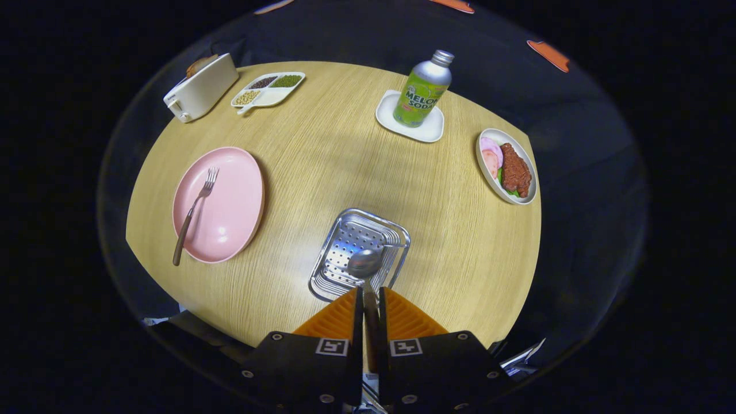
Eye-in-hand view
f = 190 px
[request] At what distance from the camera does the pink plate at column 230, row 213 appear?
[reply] 23 centimeters
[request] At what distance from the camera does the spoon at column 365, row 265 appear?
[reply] 24 centimeters
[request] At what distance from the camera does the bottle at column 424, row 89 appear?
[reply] 20 centimeters
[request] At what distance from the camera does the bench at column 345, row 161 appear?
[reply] 28 centimeters
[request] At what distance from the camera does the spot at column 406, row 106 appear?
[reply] 25 centimeters
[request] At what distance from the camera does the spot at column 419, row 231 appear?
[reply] 27 centimeters
